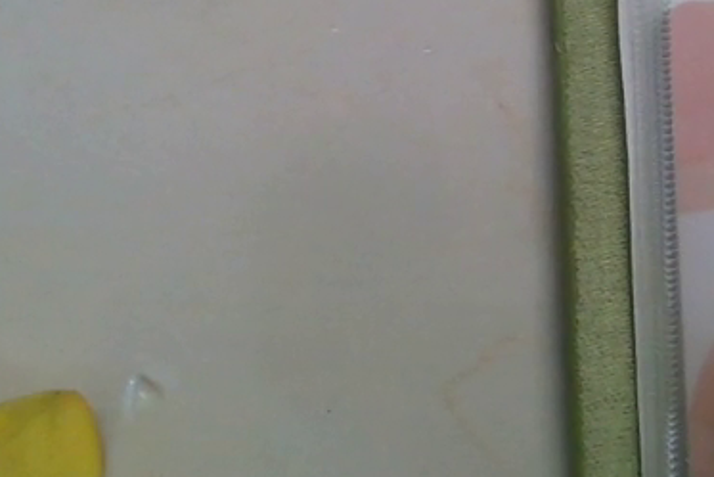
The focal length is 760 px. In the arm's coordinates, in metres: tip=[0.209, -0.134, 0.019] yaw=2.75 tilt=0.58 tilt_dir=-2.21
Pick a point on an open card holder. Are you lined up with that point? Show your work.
Open card holder: at (594, 267)
Going straight down, the gripper lands at: (436, 416)
Error right in the picture ≈ 0.022 m
Error up in the picture ≈ 0.020 m
Picture right, in the arm's axes = (cos(yaw), sin(yaw)) = (cos(2.75), sin(2.75)) = (-0.924, 0.382)
Picture up, in the arm's axes = (-sin(yaw), cos(yaw)) = (-0.382, -0.924)
Move = error right × picture right + error up × picture up = 0.022 × (-0.924, 0.382) + 0.020 × (-0.382, -0.924) = (-0.028, -0.010) m
New position = tip + move = (0.209, -0.134) + (-0.028, -0.010) = (0.181, -0.144) m
Length of the move = √((-0.028)² + (-0.010)²) = 0.030 m
Lined up (within 0.02 m)? 0.030 ≥ 0.02, so no
